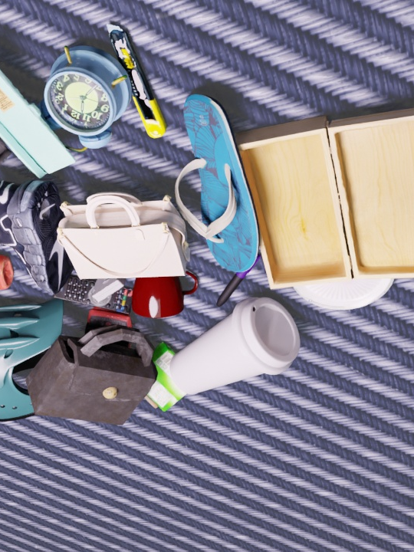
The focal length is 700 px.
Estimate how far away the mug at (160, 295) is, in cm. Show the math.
Opposite edges: (131, 296), (198, 287)
True size parallel to the image plane: about 11.1 cm
Size in the image = sqrt((198 - 131)^2 + (296 - 287)^2) = 68 px
Distance = focal length * true size / size in the image = 700 * 11.1 / 68 = 114.3 cm
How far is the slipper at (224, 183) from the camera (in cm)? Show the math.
Opposite edges: (193, 94), (234, 273)
True size parallel to the image plane: about 26.2 cm
Size in the image = sqrt((234 - 193)^2 + (273 - 94)^2) = 184 px
Distance = focal length * true size / size in the image = 700 * 26.2 / 184 = 99.7 cm
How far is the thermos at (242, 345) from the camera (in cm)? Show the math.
Opposite edges: (169, 365), (299, 334)
True size parallel to the image plane: about 22.8 cm
Size in the image = sqrt((299 - 169)^2 + (365 - 334)^2) = 134 px
Distance = focal length * true size / size in the image = 700 * 22.8 / 134 = 119.1 cm
